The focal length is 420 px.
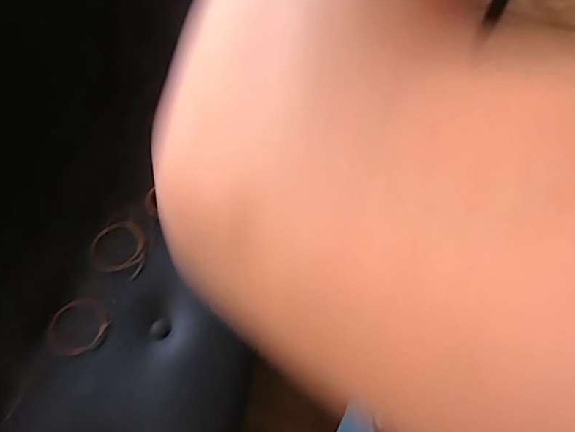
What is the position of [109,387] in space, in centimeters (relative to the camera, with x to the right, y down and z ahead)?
(-18.2, 17.5, 42.9)

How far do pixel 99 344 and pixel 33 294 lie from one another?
11.0 cm

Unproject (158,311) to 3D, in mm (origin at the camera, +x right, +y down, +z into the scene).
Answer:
(-145, 107, 470)

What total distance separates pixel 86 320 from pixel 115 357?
0.178 feet

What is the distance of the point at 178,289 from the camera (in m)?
0.481

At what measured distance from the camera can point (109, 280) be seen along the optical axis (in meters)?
0.469

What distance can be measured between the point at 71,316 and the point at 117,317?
0.051m

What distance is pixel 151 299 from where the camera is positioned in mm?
472

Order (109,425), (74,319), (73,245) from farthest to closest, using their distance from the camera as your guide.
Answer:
(73,245) → (74,319) → (109,425)

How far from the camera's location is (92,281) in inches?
18.57

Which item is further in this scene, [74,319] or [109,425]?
[74,319]

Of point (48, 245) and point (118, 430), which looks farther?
point (48, 245)

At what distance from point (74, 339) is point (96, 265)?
8.1cm

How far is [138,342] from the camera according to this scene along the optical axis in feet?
1.487

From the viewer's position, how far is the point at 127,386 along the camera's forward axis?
43.5 cm

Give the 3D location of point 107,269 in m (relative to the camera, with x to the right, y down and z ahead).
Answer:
(-0.204, 0.060, 0.474)

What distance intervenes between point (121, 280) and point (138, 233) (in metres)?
0.059

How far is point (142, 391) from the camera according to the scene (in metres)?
0.437

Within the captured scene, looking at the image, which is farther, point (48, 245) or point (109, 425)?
point (48, 245)

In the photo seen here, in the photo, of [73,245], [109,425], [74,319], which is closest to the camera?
[109,425]

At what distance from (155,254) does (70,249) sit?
109 millimetres

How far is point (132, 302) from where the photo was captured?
0.468 m

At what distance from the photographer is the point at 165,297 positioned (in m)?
0.476
